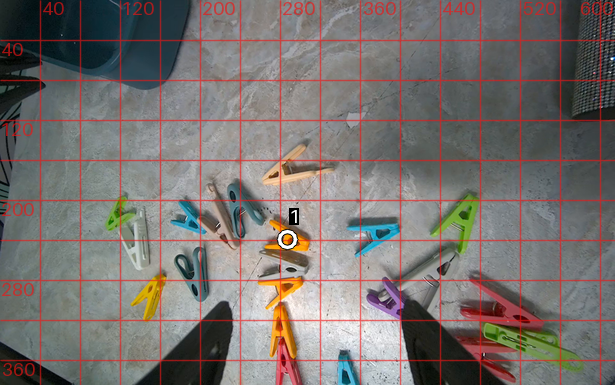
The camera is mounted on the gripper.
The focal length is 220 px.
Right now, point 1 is 13 cm from the gripper tips.
